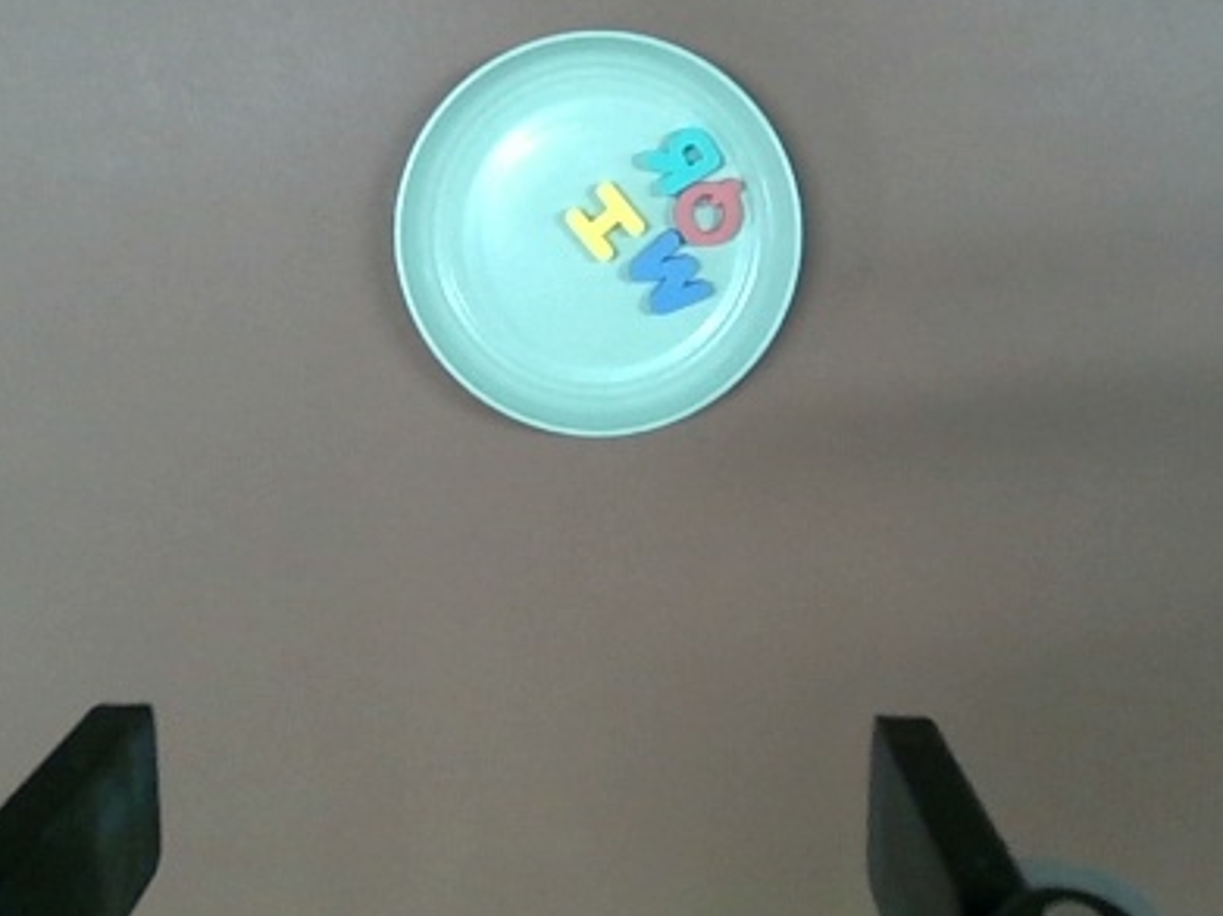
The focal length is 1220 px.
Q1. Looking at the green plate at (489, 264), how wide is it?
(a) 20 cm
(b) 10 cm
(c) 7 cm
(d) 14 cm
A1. (a) 20 cm

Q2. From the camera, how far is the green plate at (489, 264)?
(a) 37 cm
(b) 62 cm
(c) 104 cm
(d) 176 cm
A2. (b) 62 cm

